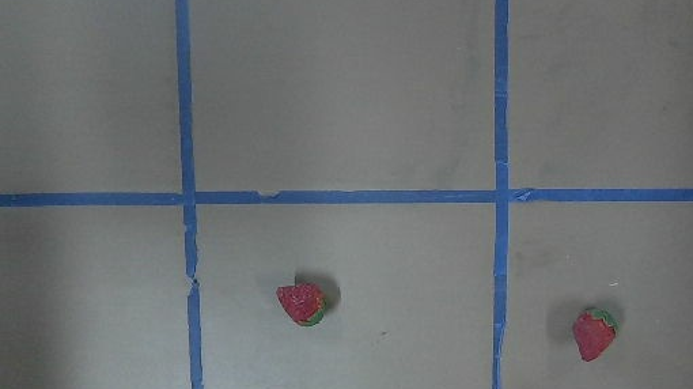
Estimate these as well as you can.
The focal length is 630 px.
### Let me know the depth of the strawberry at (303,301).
47.4 centimetres.

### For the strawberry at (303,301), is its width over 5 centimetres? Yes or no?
No.

